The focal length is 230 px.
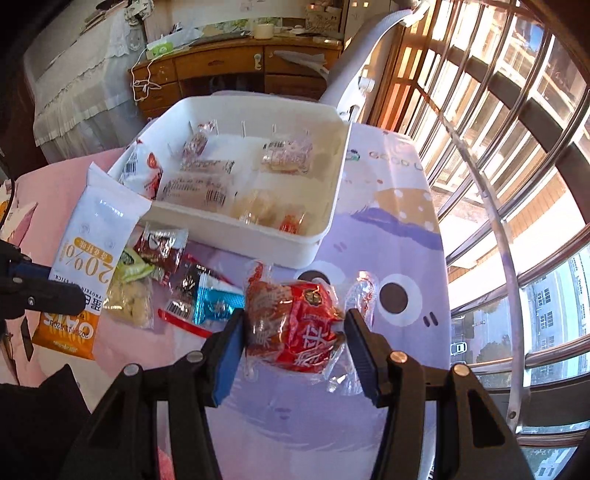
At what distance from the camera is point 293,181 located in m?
0.33

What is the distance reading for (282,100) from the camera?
0.30 meters

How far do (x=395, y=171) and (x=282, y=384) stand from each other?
371 mm

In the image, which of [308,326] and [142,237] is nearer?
[308,326]

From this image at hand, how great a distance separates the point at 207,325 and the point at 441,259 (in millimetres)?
322

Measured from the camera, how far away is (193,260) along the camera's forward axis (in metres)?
0.26

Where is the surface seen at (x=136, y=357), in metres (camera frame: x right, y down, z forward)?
(-0.195, 0.127, 0.205)

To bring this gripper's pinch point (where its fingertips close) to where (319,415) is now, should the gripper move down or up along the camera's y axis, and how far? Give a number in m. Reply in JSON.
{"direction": "down", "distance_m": 0.132}

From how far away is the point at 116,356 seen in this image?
201mm

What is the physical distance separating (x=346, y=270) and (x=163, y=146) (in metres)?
0.37

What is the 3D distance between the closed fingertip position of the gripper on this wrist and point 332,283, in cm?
13.7

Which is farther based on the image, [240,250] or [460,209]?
[460,209]

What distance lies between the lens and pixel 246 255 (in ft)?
0.87

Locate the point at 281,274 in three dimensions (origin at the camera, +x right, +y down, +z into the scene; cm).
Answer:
(-1.7, 2.4, 26.2)

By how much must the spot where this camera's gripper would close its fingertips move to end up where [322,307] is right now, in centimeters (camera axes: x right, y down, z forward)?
(1.2, -1.1, -2.2)

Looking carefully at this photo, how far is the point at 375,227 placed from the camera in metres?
0.30

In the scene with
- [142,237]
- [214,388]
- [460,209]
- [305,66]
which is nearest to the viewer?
[214,388]

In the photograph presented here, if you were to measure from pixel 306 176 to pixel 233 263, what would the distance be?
172mm

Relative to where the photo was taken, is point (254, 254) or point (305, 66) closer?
point (254, 254)

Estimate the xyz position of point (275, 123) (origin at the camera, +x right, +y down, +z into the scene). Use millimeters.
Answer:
(-35, -223, 339)

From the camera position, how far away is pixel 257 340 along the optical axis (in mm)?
100

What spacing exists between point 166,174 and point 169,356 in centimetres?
25.2

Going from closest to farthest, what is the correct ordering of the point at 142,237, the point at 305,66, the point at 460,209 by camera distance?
the point at 142,237, the point at 305,66, the point at 460,209

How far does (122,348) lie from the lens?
20.7cm

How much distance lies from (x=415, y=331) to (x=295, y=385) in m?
0.15

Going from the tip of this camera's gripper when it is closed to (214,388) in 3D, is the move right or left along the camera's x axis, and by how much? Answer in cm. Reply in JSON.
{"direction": "left", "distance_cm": 2.9}

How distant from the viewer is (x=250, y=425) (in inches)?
7.24
